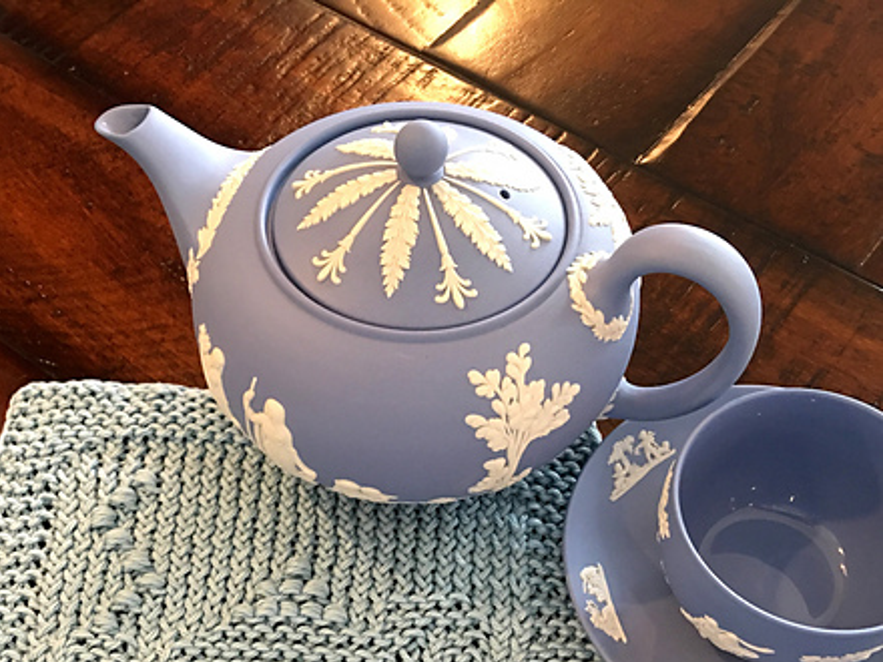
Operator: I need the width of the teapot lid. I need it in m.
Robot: 0.093 meters
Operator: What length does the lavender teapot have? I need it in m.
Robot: 0.222 meters
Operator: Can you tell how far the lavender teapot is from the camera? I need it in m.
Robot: 0.523 meters
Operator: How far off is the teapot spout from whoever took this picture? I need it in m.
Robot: 0.564 meters
